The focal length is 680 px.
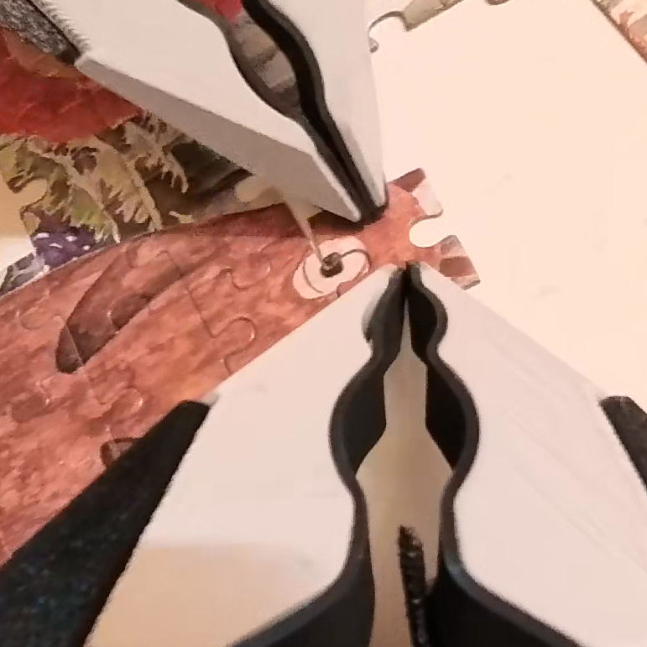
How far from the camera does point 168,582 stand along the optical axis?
0.072 meters

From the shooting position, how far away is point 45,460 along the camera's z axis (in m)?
0.169

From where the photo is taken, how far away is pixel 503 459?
0.082 meters

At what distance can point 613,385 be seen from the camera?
0.452 feet

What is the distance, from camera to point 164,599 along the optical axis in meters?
0.071

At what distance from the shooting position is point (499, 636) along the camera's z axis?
0.066 metres
